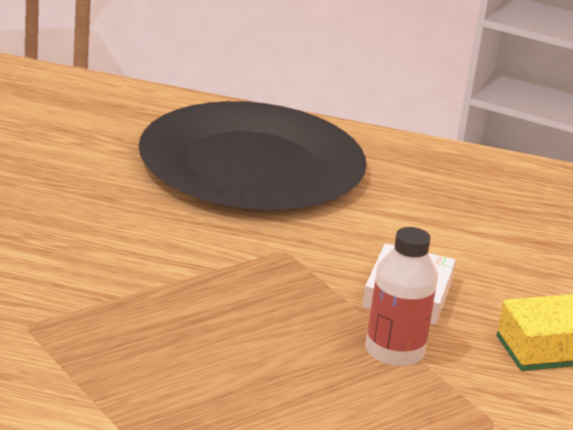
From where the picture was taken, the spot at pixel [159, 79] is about 3.65 meters away.
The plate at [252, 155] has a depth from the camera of 1.72 meters.
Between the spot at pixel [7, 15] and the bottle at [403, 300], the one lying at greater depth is the spot at pixel [7, 15].
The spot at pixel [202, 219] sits 1.60 meters from the camera.
